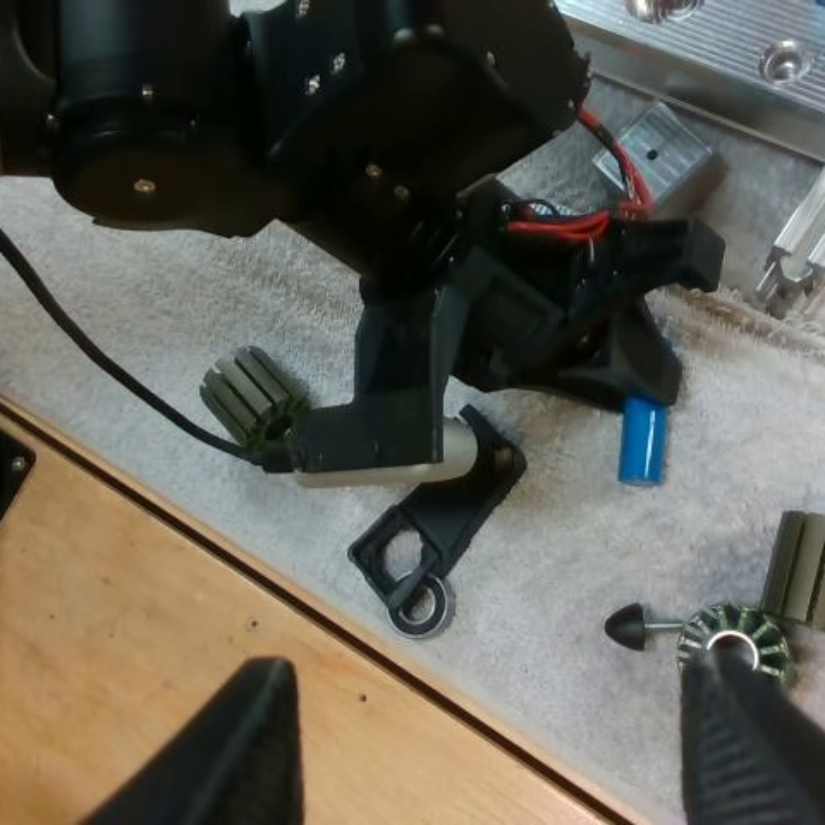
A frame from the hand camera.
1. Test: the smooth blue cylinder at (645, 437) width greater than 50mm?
no
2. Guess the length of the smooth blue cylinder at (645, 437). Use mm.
I'd guess 37mm.
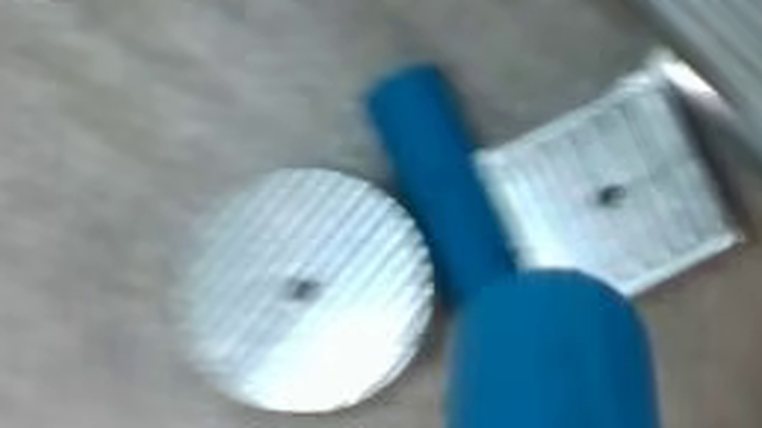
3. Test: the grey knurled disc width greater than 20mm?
yes
